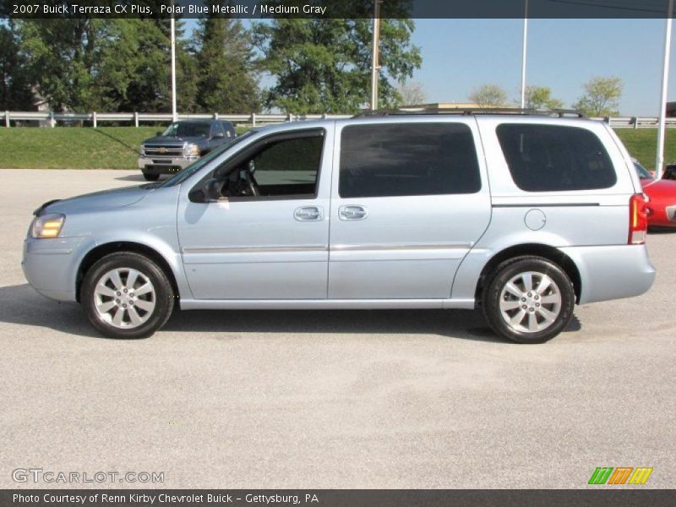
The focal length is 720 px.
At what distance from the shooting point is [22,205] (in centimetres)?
1498

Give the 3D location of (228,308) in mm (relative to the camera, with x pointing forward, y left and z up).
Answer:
(5996, 914, -462)

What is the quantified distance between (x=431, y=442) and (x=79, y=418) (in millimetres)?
2105

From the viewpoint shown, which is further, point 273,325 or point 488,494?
point 273,325

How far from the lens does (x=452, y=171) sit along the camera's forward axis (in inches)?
231

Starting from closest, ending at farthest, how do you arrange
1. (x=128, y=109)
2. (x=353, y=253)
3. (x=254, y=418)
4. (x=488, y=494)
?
(x=488, y=494) → (x=254, y=418) → (x=353, y=253) → (x=128, y=109)

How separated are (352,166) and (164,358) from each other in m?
2.13

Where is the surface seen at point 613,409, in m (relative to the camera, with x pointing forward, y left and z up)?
(4.56, -1.75, -0.99)

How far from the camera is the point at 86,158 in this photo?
1165 inches

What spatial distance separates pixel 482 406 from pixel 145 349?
2719mm

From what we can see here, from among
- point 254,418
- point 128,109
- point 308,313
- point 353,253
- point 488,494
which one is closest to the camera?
point 488,494

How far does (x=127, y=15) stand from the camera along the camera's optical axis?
162 feet

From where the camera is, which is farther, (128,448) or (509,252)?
(509,252)

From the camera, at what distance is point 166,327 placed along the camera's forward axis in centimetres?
637

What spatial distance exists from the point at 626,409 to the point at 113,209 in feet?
13.5

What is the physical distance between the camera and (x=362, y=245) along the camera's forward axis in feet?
18.9

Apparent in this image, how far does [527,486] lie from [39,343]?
13.5ft

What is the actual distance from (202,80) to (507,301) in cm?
5590

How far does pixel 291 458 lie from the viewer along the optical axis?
385 cm

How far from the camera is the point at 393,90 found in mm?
54562

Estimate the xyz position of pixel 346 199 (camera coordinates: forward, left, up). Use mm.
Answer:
(5785, -65, 433)

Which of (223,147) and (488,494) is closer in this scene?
(488,494)

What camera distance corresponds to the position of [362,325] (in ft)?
21.3
